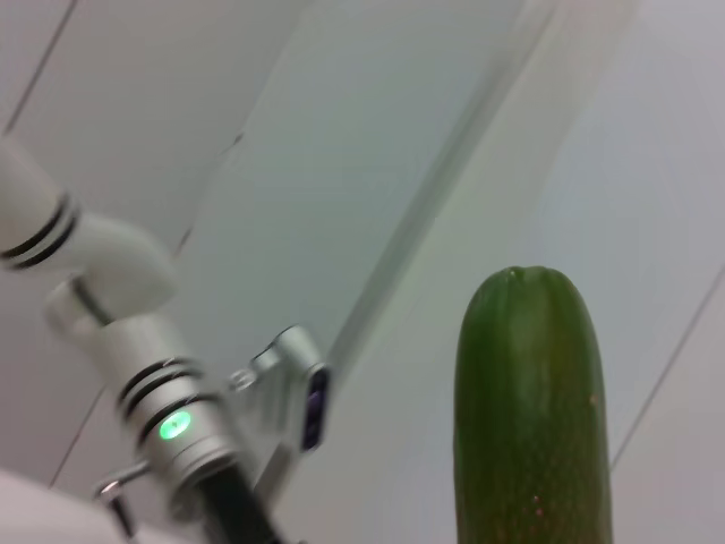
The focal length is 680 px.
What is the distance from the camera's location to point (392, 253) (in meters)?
1.378

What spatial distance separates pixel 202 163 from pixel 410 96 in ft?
1.425

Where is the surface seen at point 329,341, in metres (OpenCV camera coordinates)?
(-0.084, 0.137, 1.400)

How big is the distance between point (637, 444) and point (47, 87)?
4.030 ft

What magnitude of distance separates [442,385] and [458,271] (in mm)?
203

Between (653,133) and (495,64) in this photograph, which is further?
(495,64)

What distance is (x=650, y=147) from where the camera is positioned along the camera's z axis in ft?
2.540

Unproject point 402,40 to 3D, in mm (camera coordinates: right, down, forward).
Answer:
(63, -453, 1330)

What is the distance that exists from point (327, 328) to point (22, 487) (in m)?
0.772

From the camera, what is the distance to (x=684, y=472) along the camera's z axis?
0.552 metres

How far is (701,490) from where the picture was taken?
532mm

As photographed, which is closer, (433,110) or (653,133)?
(653,133)

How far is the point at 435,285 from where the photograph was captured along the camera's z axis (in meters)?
1.129

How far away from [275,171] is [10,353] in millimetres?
616

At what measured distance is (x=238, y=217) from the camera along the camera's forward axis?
1376 millimetres

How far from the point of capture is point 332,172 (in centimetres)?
136.1

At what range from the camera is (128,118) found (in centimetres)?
136.0

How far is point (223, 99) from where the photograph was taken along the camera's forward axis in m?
1.368

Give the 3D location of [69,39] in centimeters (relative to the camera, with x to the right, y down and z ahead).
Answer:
(-57.6, -45.2, 132.8)

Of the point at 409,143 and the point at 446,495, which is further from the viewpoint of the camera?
the point at 409,143

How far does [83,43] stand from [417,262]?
0.770 m
